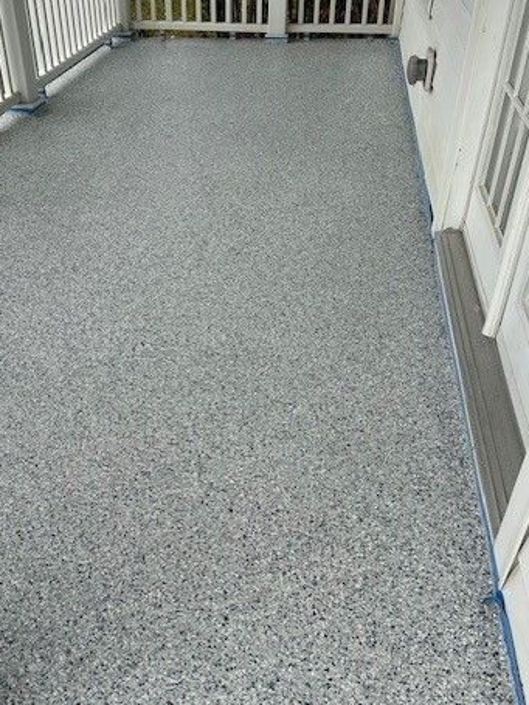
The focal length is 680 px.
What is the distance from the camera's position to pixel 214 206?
2.97m

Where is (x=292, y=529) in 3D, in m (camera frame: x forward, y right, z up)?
(1.47, 0.06, -0.38)

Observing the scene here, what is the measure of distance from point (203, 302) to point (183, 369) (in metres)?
0.39

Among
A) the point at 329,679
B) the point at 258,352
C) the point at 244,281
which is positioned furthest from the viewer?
the point at 244,281

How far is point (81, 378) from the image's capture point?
6.27 feet

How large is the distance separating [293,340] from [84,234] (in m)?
1.10

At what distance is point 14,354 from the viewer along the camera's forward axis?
2003 mm

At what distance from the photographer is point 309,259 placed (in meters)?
2.55

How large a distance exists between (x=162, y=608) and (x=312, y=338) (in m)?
1.03

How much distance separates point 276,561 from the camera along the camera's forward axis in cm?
140

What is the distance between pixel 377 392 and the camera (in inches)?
73.8

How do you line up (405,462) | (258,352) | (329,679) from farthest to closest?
(258,352), (405,462), (329,679)

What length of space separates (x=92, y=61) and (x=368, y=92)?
2067 mm

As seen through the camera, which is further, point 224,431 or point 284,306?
point 284,306

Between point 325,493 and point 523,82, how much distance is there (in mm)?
1341

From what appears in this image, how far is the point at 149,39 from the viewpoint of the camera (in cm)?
562

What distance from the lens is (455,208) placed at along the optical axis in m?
2.55

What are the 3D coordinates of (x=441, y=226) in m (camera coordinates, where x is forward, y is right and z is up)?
(2.63, 0.67, 0.47)

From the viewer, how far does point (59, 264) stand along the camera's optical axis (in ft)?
8.18

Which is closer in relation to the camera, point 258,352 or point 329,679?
point 329,679

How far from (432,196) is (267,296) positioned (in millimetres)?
1016

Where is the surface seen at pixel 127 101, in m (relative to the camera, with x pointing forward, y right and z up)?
(4.22, -0.85, 1.55)

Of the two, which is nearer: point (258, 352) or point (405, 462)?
point (405, 462)
